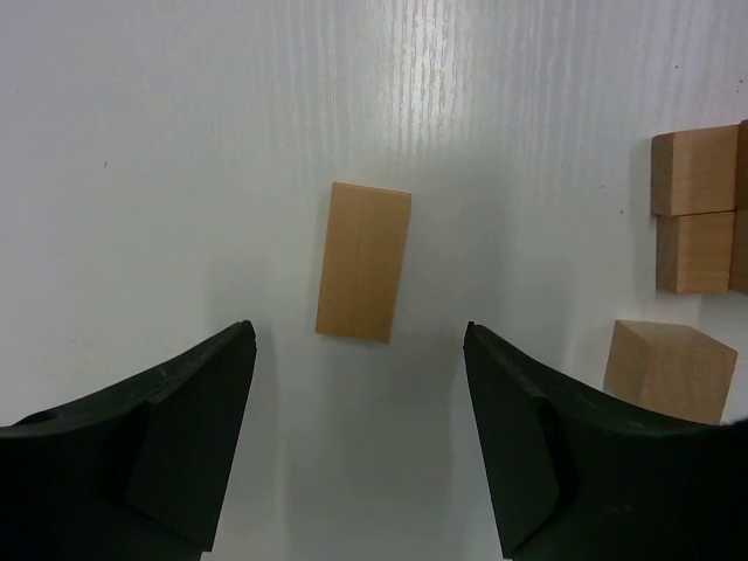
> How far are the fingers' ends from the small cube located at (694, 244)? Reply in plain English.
About 10.7 centimeters straight-line.
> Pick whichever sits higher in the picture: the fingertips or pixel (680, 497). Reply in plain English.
The fingertips are higher in the picture.
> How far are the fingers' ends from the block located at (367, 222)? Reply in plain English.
About 3.7 centimeters straight-line.
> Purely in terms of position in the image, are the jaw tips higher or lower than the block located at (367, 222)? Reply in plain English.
The jaw tips are lower in the image.
